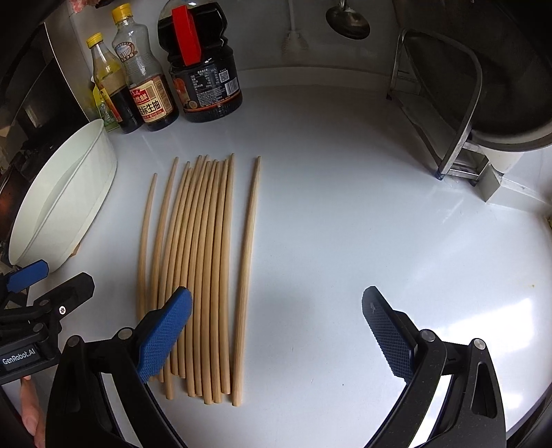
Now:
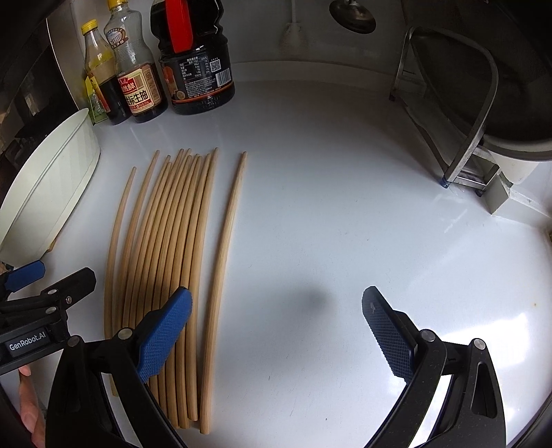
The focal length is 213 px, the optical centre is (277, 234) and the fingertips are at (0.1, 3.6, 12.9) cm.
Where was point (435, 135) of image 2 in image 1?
[430, 132]
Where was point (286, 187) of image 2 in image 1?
[298, 188]
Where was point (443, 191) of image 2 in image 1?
[438, 183]
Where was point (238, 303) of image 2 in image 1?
[262, 297]
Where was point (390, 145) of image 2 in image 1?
[388, 144]
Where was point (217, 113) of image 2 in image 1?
[227, 120]
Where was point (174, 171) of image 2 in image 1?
[196, 176]
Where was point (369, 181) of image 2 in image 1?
[370, 178]
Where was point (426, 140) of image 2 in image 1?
[421, 137]
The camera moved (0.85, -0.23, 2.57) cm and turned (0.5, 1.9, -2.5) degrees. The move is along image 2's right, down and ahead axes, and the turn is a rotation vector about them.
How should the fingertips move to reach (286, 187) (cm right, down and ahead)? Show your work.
Match in image 1: (298, 188)
Lens distortion: small
Without the rotation = (298, 188) rotated by (-0.5, -1.9, 2.5) degrees = (293, 191)
Parallax in x = 293 − 286 = 7 px, too small to triangulate
Depth by eye ≈ 17.9 cm
Right of the camera = (x − centre x) × depth ÷ focal length = (286 − 277) × 17.9 ÷ 213 = 0.8 cm
Down from the camera = (y − centre y) × depth ÷ focal length = (187 − 234) × 17.9 ÷ 213 = -3.9 cm
From the fingertips = (right, down, depth) − fingertips = (0.8, -3.9, 17.9) − (0.1, 3.6, 12.9) = (0.7, -7.5, 5.0) cm
If I closed now, would that point be between the fingertips? no
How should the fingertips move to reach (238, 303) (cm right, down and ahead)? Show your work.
Match in image 1: (262, 297)
Lens distortion: too large to triangulate
Depth by eye ≈ 13.3 cm
Right of the camera ≈ -2.6 cm
Down from the camera ≈ 4.5 cm
From the fingertips = (right, down, depth) − fingertips = (-2.6, 4.5, 13.3) − (0.1, 3.6, 12.9) = (-2.7, 0.9, 0.4) cm
If I closed now, would that point be between the fingertips? maybe
